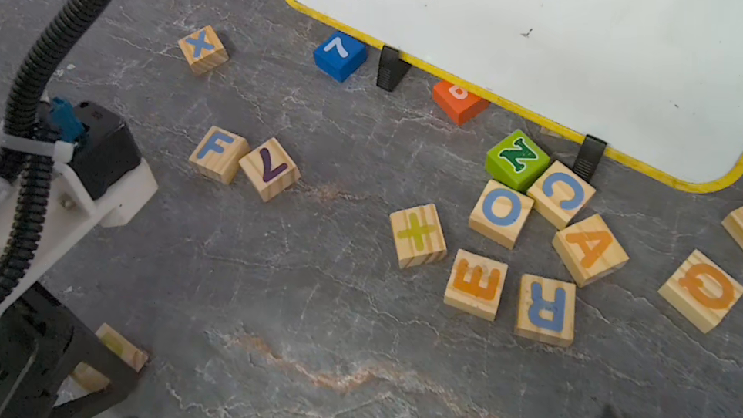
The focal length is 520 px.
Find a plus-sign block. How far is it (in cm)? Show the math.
Location: (420, 241)
Edge pixels: (412, 208), (424, 263)
Apparent size = √((424 − 412)² + (263 − 208)²) = 56 px
Actual size ≈ 3.3 cm
Depth = focal length × actual size / apparent size = 520 × 3.3 / 56 = 30.6 cm
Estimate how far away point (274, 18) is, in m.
0.45
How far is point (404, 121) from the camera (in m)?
0.38
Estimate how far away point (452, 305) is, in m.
0.31
